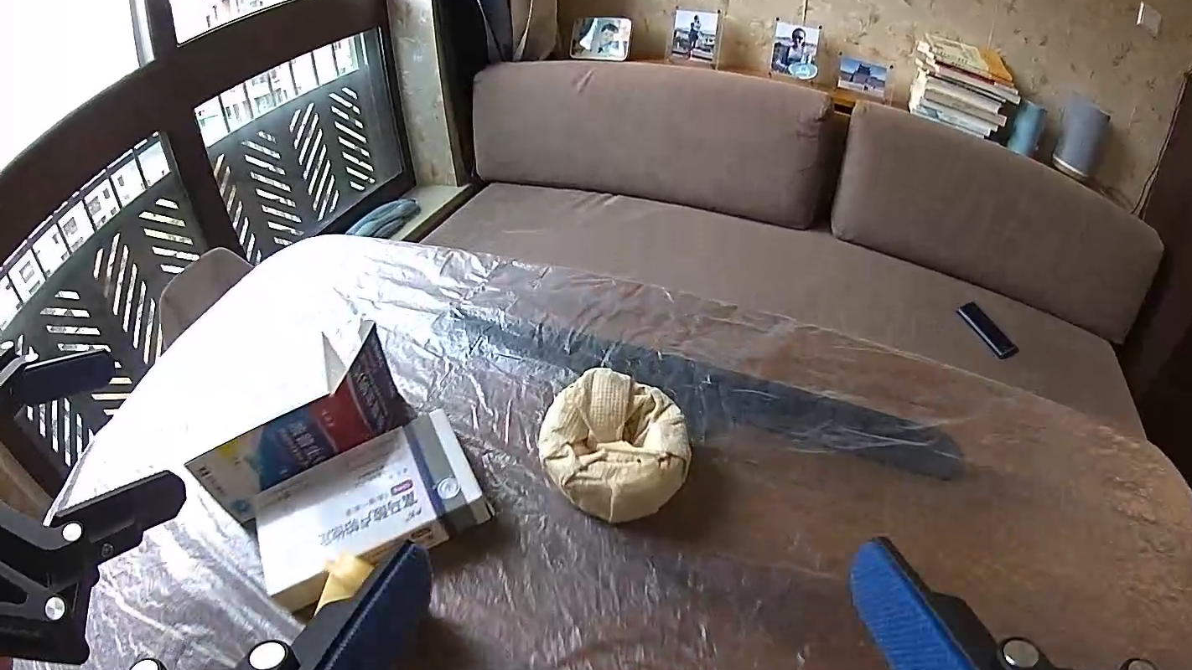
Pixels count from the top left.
The small yellow cup at (x=344, y=579) to the brown sofa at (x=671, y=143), how far?
1194 millimetres
Find the true width of the crumpled cream wad.
54 millimetres
Say how far the open box at (x=310, y=428) is from the crumpled cream wad at (x=616, y=453).
121 millimetres
Calculate the distance from the dark curved strip at (x=712, y=386) to the dark remote at (x=988, y=331).
1037 millimetres
For this image, determine the depth of the open box.
171 millimetres
